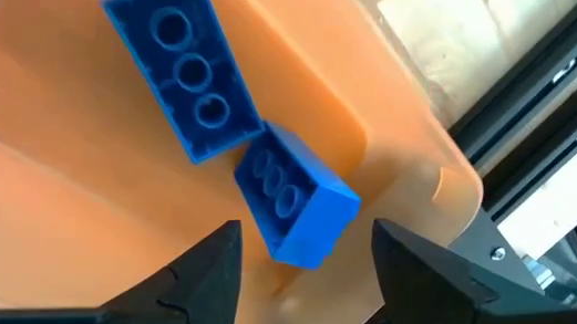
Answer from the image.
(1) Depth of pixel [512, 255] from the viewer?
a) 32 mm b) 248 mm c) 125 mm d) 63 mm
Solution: b) 248 mm
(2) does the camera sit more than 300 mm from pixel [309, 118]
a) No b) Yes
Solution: a) No
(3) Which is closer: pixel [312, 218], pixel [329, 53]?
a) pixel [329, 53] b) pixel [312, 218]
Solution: b) pixel [312, 218]
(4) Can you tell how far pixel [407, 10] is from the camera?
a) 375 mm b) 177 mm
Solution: b) 177 mm
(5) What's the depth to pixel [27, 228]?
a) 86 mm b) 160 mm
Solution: b) 160 mm
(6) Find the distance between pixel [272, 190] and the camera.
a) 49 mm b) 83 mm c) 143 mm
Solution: c) 143 mm
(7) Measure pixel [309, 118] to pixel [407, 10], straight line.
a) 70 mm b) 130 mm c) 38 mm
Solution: a) 70 mm
